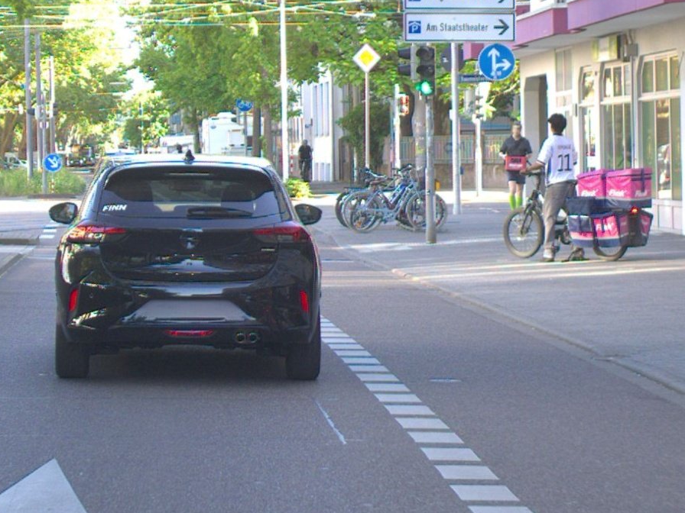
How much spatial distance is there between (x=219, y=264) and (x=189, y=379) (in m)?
1.34

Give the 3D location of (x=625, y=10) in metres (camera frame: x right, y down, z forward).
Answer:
(4.37, -3.78, 40.62)

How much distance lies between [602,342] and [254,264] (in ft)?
16.9

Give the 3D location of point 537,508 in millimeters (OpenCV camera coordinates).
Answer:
(826, 1064, 11237)

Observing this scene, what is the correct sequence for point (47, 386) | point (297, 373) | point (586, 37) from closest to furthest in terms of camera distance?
point (47, 386) → point (297, 373) → point (586, 37)

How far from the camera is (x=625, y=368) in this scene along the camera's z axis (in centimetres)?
1835

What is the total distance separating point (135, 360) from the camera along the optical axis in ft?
53.2

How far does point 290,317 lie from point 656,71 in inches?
1164

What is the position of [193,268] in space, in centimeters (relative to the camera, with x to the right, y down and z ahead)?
(-90, 7, 1581)

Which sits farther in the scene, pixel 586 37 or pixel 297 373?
pixel 586 37

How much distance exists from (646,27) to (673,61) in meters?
1.07

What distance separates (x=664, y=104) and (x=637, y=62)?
2812 millimetres

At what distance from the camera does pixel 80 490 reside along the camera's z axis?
11.4 metres

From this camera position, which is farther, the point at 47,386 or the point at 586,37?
the point at 586,37

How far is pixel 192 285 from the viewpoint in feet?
51.7

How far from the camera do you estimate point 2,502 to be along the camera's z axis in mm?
11071

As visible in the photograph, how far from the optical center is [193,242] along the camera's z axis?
15.8m

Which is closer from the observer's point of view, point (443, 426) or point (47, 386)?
point (443, 426)

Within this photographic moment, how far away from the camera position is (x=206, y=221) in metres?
15.9

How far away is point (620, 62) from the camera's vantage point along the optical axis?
48.4 m

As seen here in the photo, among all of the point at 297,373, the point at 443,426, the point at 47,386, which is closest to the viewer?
the point at 443,426

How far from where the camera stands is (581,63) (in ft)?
174

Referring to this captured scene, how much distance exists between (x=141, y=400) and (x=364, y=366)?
292 centimetres
